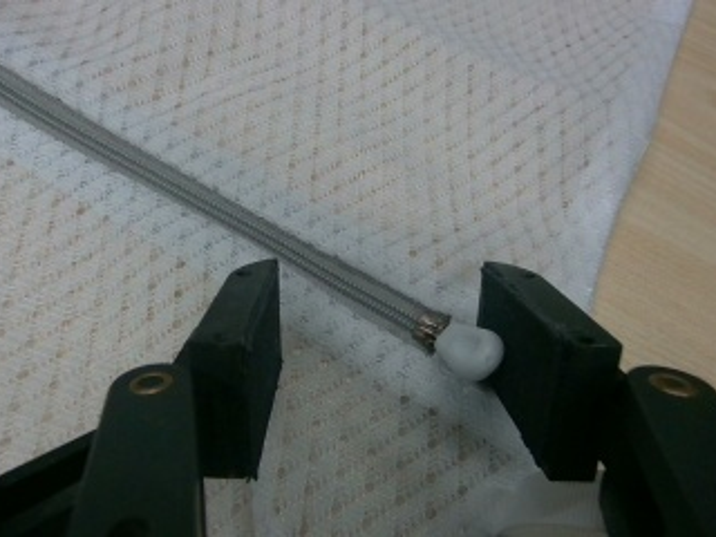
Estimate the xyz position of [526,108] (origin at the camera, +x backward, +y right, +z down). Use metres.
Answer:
(-0.149, 0.051, -0.048)

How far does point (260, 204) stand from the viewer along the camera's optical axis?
0.125 metres

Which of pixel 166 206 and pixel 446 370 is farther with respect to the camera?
pixel 166 206

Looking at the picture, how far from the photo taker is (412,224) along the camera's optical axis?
0.128m

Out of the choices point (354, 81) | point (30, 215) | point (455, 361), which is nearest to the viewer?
point (455, 361)

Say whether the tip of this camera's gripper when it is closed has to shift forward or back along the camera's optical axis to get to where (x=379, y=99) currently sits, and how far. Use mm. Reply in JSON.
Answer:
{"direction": "forward", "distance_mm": 30}

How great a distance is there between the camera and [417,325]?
0.334ft

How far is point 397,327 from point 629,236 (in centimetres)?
7.7

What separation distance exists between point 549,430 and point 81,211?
114 millimetres

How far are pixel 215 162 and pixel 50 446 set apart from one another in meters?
0.076

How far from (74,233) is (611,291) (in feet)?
0.448

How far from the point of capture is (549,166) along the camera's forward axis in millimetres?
142

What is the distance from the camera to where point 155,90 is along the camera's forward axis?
0.134 m

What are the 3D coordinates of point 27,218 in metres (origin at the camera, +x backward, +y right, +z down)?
(-0.116, -0.081, -0.012)

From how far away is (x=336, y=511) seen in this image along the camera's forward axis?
0.100 m

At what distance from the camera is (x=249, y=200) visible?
0.410ft

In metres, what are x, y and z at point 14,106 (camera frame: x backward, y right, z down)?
(-0.125, -0.092, -0.044)

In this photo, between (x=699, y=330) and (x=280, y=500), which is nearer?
(x=280, y=500)

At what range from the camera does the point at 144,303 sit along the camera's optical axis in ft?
0.365

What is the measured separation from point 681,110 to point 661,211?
0.042m

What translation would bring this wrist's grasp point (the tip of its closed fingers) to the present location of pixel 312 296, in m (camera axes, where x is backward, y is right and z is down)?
(0.004, -0.014, 0.000)

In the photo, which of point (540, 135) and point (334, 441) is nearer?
point (334, 441)

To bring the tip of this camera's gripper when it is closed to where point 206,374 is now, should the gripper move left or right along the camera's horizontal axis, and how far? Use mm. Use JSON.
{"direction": "left", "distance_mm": 25}

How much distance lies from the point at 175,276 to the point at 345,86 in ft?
0.244

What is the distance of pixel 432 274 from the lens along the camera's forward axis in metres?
0.123

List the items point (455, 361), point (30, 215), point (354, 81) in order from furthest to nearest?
point (354, 81) → point (30, 215) → point (455, 361)

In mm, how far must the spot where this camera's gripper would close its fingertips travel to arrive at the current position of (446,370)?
26
